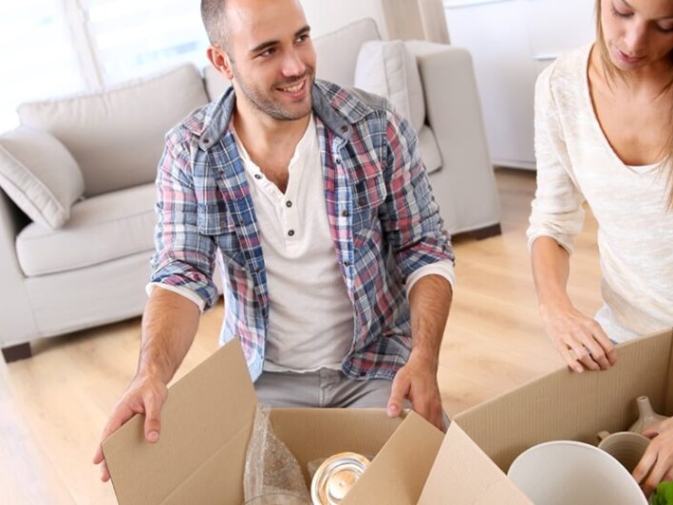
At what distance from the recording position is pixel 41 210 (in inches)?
122

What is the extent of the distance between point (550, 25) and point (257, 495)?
116 inches

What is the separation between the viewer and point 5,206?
3176 mm

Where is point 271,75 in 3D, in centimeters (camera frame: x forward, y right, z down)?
(139, -10, -27)

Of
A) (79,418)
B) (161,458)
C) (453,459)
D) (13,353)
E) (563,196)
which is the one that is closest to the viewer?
(453,459)

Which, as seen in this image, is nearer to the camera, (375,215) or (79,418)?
(375,215)

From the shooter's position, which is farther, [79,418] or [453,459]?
[79,418]

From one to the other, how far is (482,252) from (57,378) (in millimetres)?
1486

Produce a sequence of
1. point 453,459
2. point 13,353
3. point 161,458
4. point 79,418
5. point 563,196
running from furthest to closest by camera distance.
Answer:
point 13,353 > point 79,418 > point 563,196 > point 161,458 > point 453,459

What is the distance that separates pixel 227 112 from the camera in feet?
4.80

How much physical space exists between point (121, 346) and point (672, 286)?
7.65ft

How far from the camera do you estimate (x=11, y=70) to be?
419 cm

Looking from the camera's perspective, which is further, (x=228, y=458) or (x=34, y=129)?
(x=34, y=129)

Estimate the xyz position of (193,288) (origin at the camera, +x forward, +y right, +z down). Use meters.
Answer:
(1.36, -0.21, 0.05)

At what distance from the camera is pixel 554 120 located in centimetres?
129

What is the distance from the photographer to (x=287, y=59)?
1393 millimetres

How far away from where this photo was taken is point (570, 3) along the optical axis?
343 cm

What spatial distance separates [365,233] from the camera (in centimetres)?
144

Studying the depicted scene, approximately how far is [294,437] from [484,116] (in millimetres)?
3287

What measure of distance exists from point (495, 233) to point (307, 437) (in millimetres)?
2383

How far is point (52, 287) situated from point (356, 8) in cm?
203

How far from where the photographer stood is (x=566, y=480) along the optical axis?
0.85 metres

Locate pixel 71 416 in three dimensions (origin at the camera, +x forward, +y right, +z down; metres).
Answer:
(2.73, -0.77, 0.48)
